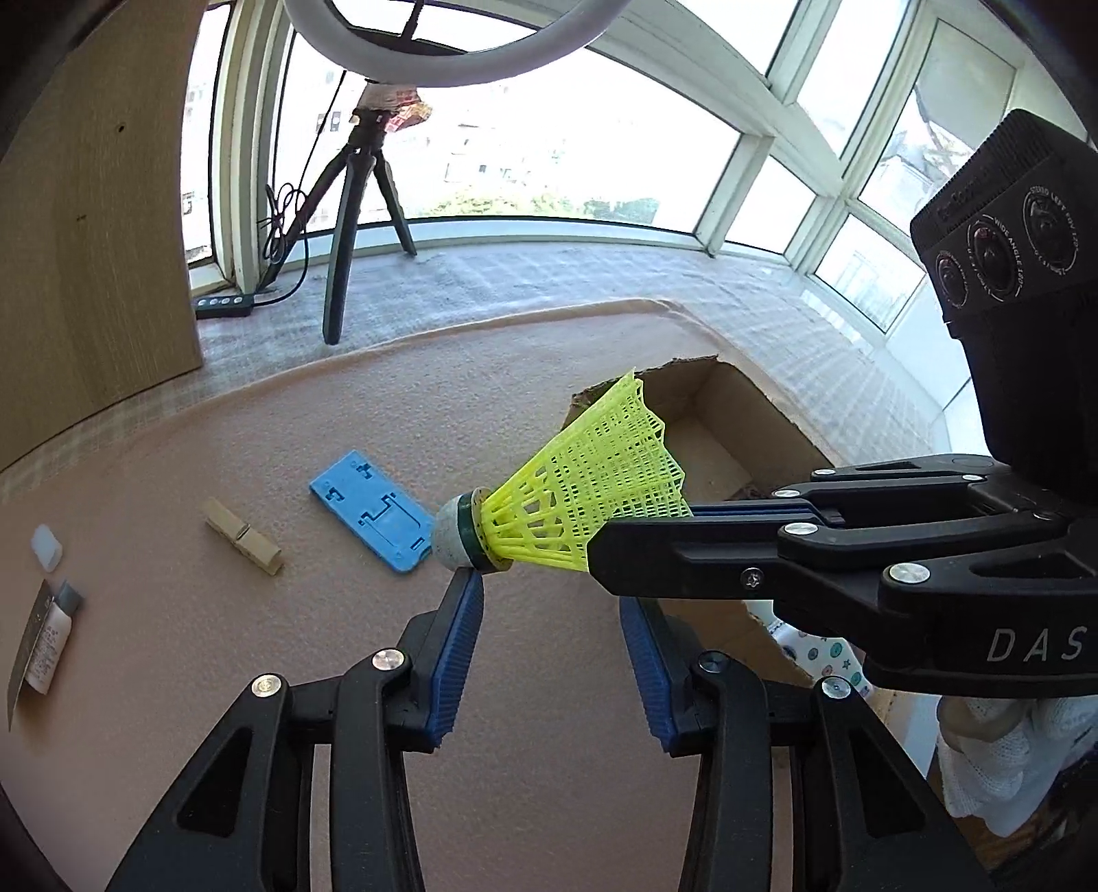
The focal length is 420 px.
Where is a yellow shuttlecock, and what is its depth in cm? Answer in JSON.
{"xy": [608, 466], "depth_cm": 11.5}
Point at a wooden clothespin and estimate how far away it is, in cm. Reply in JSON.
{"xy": [246, 540], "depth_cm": 16.8}
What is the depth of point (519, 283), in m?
0.435
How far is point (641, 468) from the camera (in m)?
0.113
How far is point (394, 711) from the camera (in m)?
0.064
